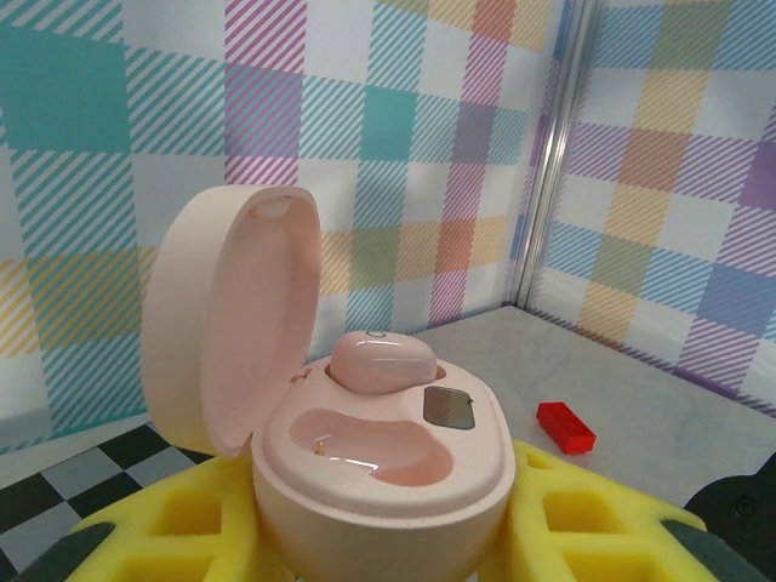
The pink earbud length? At full length, the pink earbud measures close to 20 mm.
Okay, the pink earbud versus the charging case: which one's closer to the camera? Out of the pink earbud and the charging case, closest to the camera is the charging case.
